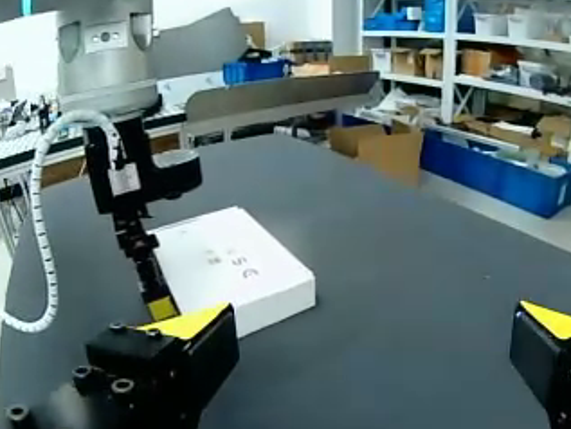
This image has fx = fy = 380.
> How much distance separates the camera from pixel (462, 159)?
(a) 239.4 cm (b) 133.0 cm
(a)
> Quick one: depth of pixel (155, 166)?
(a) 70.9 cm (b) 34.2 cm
(b)
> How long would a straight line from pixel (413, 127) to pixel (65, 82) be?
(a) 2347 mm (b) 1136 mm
(a)
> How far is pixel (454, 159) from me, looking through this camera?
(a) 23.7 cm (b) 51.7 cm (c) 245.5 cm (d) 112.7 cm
(c)
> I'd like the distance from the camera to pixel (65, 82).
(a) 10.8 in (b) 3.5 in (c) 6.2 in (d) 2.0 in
(a)
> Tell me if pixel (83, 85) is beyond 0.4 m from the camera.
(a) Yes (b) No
(b)
